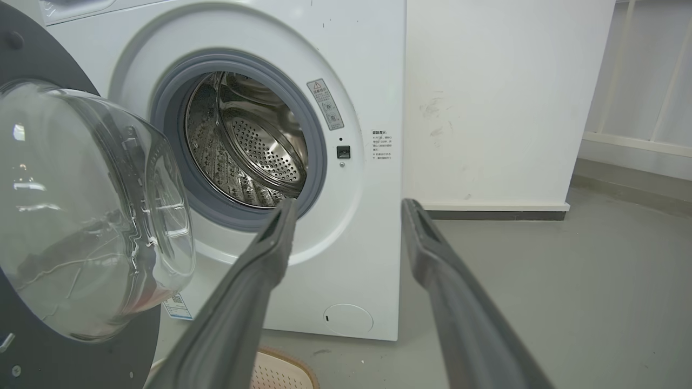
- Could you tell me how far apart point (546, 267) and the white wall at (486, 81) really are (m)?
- approximately 0.630 metres
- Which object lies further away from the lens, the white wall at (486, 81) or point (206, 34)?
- the white wall at (486, 81)
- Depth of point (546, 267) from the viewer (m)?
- approximately 0.829 metres
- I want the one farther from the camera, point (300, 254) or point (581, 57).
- point (581, 57)
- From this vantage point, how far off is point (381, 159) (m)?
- approximately 0.426 metres
